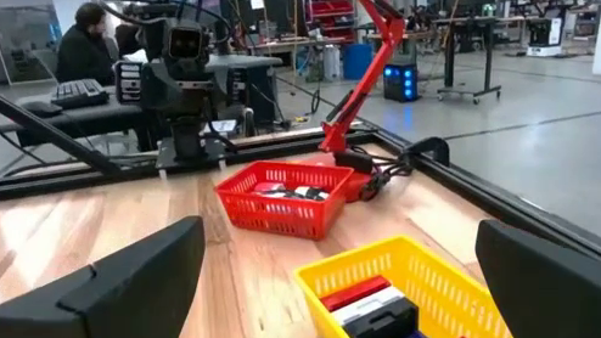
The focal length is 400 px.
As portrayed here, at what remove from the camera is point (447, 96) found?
503.0 cm

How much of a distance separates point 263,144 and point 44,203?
0.396m

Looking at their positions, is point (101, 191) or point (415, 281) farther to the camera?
point (101, 191)

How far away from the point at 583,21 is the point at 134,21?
6.591 m

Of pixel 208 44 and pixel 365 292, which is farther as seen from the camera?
pixel 208 44

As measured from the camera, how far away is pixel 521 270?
0.087m

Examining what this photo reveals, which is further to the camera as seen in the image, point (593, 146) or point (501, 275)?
point (593, 146)

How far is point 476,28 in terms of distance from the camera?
184.54 inches

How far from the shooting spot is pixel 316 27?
480.2 centimetres

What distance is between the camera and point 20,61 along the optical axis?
14.286ft

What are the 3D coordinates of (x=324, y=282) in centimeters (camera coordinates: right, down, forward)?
(2.0, 9.5, 33.0)

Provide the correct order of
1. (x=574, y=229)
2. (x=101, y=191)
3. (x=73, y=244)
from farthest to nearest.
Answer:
(x=101, y=191) > (x=73, y=244) > (x=574, y=229)

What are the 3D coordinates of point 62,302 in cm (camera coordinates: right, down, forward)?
(-3.7, 2.1, 6.2)

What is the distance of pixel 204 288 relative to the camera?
40.2cm

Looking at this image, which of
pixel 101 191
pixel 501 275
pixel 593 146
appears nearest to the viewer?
pixel 501 275

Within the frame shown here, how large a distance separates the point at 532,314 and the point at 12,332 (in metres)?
0.093

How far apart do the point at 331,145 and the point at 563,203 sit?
2290 millimetres

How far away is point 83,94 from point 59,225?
681mm

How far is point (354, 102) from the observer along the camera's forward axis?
24.34 inches

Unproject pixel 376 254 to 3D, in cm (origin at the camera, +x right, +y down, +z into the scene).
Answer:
(6.7, 7.5, 34.7)

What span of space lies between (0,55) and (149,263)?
5458 millimetres

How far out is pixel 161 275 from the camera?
82 millimetres

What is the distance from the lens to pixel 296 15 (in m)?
4.591
